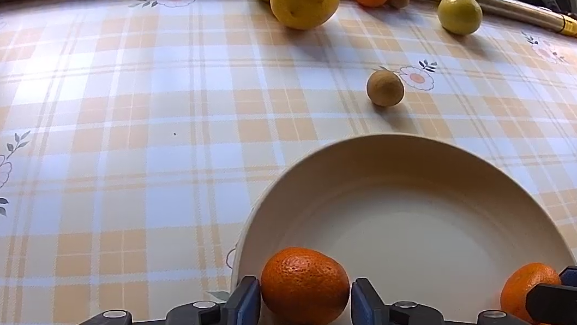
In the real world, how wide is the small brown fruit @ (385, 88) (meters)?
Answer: 0.027 m.
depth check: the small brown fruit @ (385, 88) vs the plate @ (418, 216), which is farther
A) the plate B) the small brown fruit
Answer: B) the small brown fruit
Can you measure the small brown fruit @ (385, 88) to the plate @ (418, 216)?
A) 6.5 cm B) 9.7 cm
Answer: B) 9.7 cm
